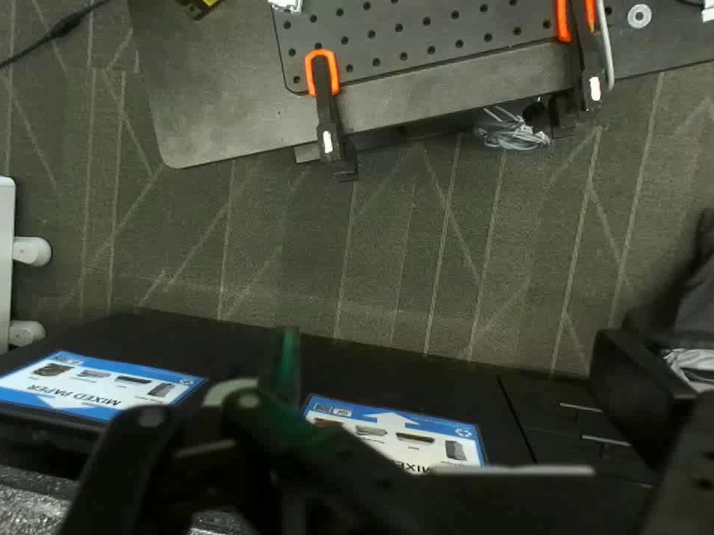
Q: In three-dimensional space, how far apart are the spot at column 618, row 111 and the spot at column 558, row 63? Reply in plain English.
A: Just about 86.0 cm.
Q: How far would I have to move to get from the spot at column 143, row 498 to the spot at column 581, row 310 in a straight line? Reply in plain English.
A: Approximately 133.4 cm.
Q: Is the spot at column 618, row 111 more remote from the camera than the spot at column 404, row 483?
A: yes
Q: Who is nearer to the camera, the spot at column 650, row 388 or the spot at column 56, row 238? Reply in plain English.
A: Should be the spot at column 650, row 388.
